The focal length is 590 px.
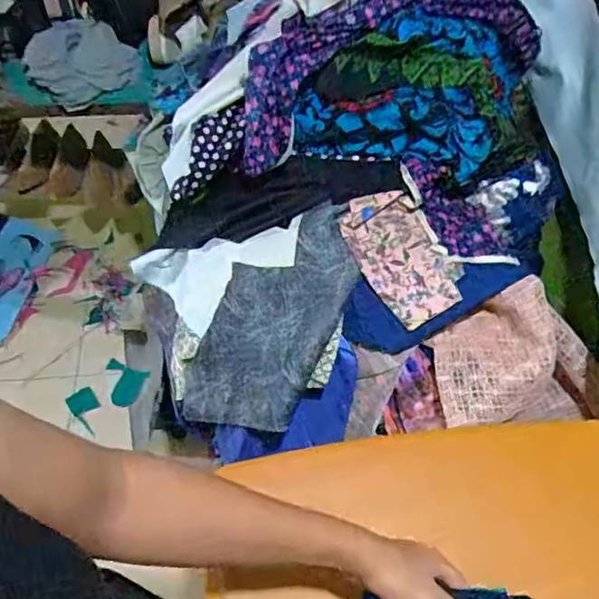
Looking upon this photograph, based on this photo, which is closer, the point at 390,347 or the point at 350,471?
the point at 350,471

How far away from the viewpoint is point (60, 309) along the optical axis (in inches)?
64.77

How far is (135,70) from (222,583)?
0.938 metres

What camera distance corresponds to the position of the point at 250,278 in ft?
2.826

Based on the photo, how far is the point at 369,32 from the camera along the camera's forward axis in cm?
84.4

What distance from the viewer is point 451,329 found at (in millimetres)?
880

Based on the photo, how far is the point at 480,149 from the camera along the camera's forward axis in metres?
0.876

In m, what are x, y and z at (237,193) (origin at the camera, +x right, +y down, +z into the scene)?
(-0.094, -0.161, 0.896)

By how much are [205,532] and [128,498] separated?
62 millimetres

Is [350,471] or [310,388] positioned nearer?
[350,471]

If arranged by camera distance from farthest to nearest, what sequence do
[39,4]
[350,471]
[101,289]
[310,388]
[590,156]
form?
[101,289]
[39,4]
[590,156]
[310,388]
[350,471]

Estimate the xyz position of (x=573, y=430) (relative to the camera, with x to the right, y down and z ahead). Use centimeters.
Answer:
(30.8, 14.7, 66.5)

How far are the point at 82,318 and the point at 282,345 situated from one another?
98.3 cm

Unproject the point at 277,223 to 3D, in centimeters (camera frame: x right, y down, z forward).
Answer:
(-3.4, -11.6, 89.9)

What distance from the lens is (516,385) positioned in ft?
2.829

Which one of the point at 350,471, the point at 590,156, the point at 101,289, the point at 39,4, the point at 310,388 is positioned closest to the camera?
the point at 350,471

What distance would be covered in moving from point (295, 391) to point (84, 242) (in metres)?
1.236

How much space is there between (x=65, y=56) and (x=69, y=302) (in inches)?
28.76

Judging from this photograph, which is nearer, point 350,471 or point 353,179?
point 350,471

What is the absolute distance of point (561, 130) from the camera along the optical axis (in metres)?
1.051

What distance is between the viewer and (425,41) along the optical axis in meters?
0.868

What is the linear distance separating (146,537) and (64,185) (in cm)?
142.7

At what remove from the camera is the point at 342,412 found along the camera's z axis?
35.29 inches
